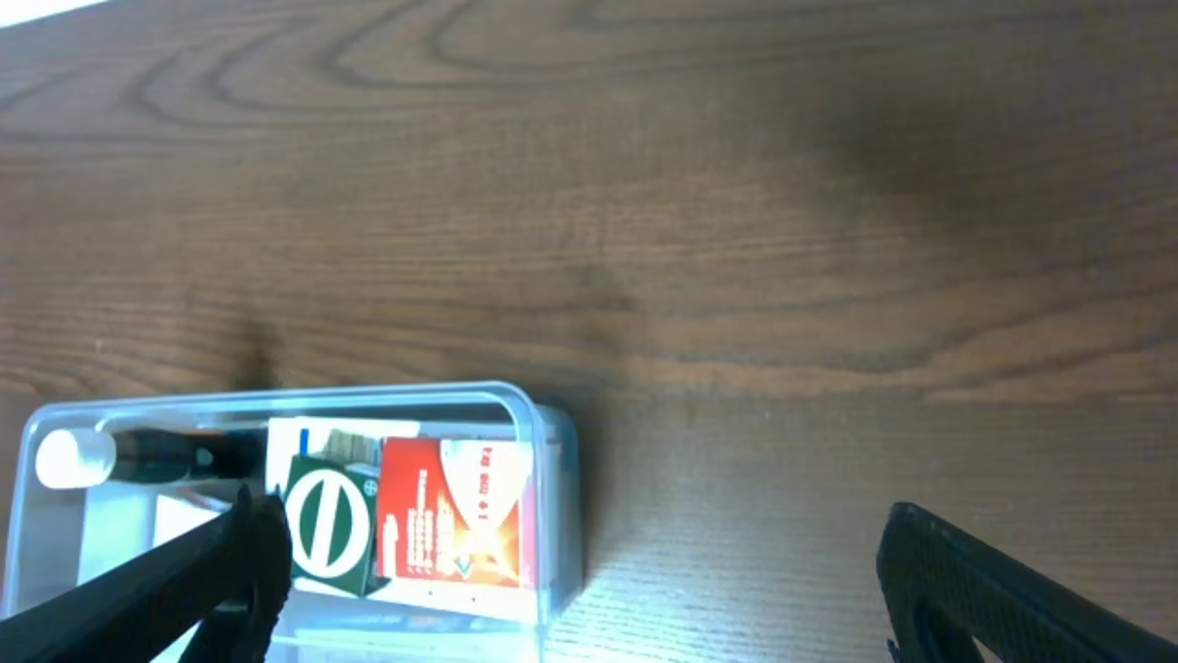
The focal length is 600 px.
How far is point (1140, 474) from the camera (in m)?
0.26
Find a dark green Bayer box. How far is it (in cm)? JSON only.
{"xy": [328, 490], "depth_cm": 32.1}
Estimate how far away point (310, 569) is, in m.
0.32
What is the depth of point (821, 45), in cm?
32.9
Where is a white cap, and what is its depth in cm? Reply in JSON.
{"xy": [76, 452], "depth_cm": 30.2}
